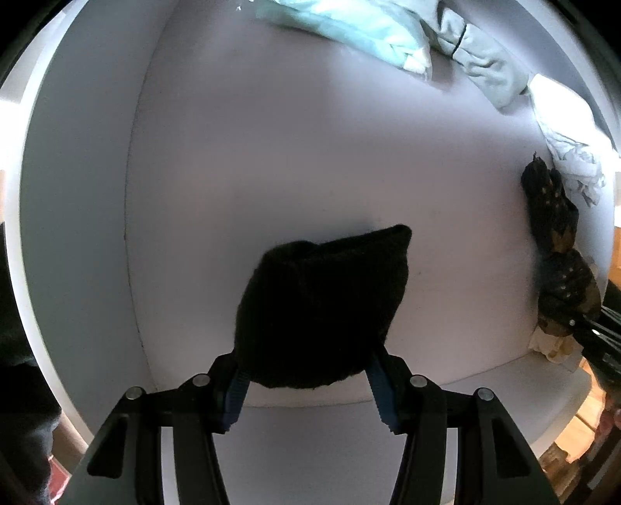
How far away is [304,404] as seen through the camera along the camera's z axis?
0.165 meters

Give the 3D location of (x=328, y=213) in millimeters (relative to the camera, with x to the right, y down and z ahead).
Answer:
(11, -33, 136)

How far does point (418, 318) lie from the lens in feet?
0.530

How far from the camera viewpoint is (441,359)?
0.567 feet

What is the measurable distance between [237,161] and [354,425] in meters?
0.198

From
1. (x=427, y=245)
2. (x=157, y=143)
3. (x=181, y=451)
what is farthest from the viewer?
(x=427, y=245)

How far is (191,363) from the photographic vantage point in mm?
144

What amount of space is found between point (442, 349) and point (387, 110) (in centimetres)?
18.8

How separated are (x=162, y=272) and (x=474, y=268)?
227mm

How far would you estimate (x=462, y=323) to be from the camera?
16.8 centimetres

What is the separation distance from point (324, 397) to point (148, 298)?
0.145 metres

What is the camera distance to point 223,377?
0.251ft

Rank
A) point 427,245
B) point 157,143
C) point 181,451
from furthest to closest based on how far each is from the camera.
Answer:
point 427,245, point 157,143, point 181,451

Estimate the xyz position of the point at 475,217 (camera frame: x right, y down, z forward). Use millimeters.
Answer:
(131, -41, 150)

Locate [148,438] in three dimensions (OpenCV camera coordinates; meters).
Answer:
(-0.048, 0.051, 0.046)

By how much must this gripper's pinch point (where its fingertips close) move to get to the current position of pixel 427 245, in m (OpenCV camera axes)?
(0.082, -0.052, 0.019)

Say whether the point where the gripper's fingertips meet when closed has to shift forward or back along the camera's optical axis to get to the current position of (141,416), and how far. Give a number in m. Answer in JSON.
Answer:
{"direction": "back", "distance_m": 0.080}

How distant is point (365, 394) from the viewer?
0.171 metres

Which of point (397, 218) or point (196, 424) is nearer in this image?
point (196, 424)

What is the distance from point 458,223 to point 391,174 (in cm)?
6.6

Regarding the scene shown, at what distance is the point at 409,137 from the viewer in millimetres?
131

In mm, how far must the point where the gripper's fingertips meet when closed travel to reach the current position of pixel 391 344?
73

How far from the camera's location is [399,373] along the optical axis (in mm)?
80

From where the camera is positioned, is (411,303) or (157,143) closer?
(157,143)

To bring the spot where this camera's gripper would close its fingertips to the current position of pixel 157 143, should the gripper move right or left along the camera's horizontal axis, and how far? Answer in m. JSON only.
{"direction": "left", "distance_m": 0.092}

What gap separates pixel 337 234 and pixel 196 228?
3.27 inches

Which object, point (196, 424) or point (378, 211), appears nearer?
point (196, 424)
